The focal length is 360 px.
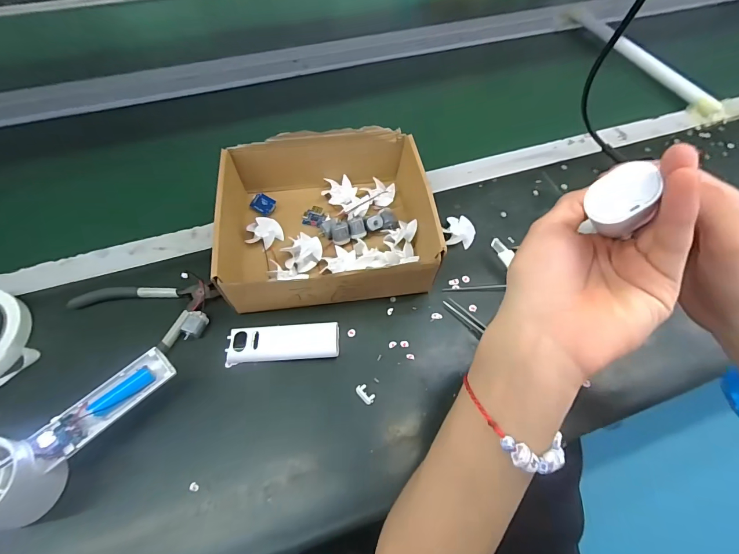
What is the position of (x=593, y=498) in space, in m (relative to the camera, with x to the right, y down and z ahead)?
(0.494, 0.489, 0.799)

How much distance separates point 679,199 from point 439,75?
2.861ft

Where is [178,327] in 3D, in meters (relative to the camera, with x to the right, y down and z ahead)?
(-0.184, 0.049, 0.348)

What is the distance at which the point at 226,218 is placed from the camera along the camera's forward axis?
0.36 meters

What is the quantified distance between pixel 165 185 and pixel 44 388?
0.37m

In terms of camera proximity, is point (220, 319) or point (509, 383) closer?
point (509, 383)

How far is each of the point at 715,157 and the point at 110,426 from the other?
774 millimetres

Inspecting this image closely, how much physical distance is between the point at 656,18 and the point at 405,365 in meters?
1.14

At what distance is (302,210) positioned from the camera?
43.3 centimetres

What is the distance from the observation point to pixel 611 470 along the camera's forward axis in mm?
841

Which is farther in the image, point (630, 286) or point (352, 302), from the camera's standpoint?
point (352, 302)

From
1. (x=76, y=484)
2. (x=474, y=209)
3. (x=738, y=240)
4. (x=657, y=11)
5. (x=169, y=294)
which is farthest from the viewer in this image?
(x=657, y=11)

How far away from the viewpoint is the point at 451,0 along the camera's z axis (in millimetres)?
915

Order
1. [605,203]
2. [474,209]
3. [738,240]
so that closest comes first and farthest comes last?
[605,203] → [738,240] → [474,209]

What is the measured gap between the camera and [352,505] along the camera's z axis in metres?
0.29

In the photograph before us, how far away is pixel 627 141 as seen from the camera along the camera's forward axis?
20.21 inches

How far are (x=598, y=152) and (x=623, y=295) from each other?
1.261 ft

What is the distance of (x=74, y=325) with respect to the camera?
0.36 metres

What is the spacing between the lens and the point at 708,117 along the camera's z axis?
53.7 centimetres

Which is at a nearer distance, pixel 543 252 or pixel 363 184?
pixel 543 252

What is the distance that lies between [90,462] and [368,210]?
0.34m

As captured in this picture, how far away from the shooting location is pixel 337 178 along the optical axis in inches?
17.60

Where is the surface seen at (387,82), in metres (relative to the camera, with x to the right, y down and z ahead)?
(0.045, -0.495, 0.919)
